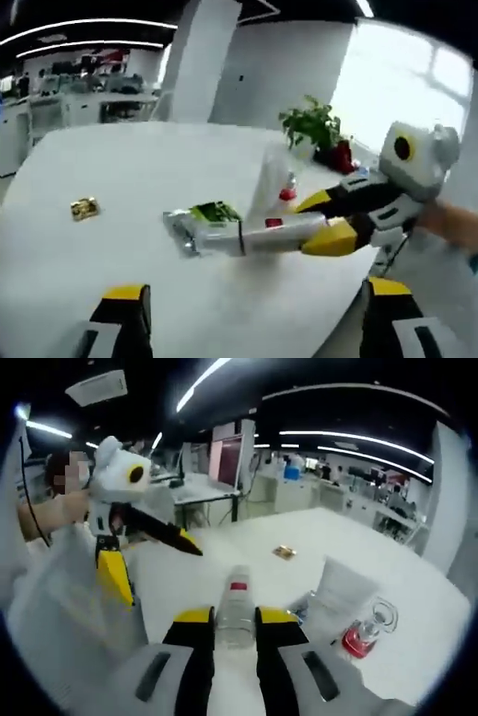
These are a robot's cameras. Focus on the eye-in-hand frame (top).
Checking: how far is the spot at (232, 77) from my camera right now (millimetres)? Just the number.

3343

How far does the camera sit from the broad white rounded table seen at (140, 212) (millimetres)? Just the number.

357

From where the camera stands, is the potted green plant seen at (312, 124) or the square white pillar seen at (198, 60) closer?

potted green plant

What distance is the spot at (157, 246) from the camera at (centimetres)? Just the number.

29.1

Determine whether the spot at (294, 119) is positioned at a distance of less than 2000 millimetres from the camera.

Yes

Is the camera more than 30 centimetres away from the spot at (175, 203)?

Yes

